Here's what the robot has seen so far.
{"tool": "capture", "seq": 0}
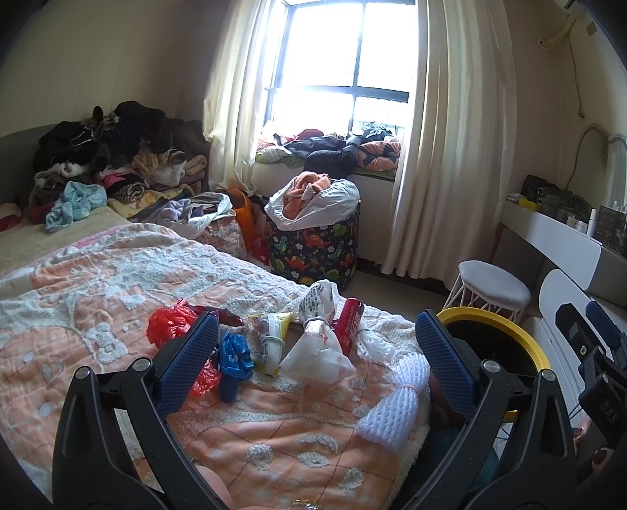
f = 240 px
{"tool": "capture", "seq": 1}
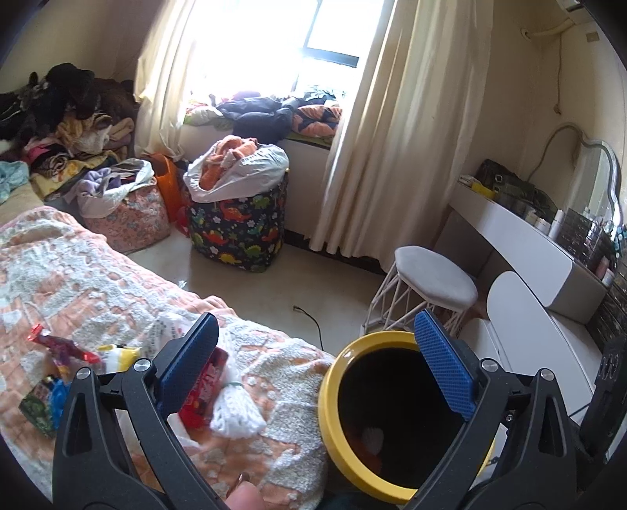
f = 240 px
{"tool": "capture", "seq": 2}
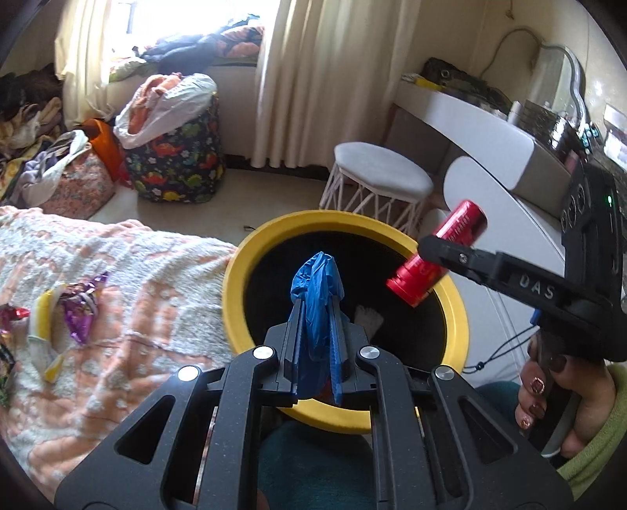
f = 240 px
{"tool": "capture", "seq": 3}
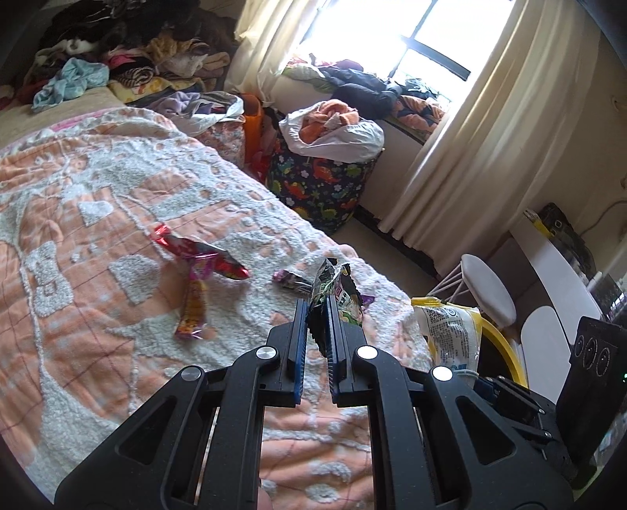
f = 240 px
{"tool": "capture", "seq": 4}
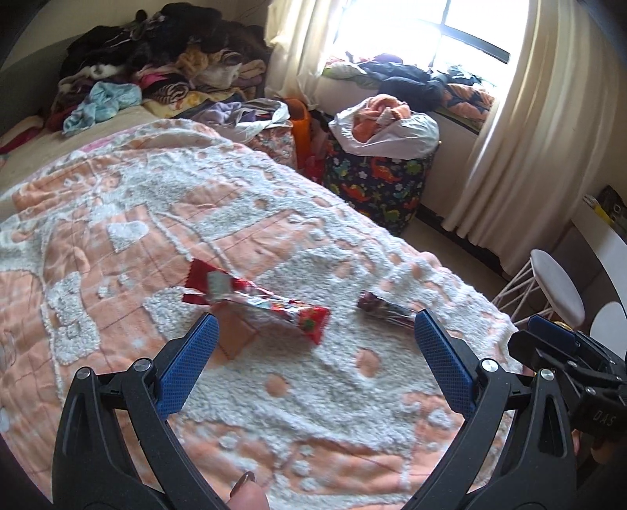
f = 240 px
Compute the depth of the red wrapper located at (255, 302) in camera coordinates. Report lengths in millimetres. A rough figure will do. 159 millimeters.
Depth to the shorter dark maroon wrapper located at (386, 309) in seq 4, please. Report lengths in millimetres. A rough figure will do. 195 millimeters.
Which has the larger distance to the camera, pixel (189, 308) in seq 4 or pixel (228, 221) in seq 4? Pixel (228, 221) in seq 4.
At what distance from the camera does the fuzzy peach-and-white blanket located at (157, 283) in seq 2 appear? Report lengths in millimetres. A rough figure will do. 213 millimeters.
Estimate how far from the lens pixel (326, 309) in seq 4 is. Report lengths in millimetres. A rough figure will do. 181 millimeters.
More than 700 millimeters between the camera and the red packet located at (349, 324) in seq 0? No.
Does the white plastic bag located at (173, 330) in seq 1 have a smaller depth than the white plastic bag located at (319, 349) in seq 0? Yes.
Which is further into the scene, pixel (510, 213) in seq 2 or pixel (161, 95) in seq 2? Pixel (161, 95) in seq 2.
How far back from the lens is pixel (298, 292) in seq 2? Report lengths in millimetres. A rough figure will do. 125 millimeters.
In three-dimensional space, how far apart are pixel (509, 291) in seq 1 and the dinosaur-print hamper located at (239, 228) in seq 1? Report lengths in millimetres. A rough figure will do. 1079 millimeters.
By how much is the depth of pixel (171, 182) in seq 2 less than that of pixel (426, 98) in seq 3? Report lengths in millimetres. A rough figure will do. 193 millimeters.
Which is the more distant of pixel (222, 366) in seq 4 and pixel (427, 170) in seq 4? Pixel (427, 170) in seq 4.
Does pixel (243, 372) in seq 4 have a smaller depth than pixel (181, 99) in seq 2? Yes.
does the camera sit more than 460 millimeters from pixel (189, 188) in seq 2 Yes.
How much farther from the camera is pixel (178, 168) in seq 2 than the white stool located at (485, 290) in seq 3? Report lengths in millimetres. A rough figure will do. 215 millimeters.
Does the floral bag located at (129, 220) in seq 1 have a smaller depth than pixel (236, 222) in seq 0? Yes.
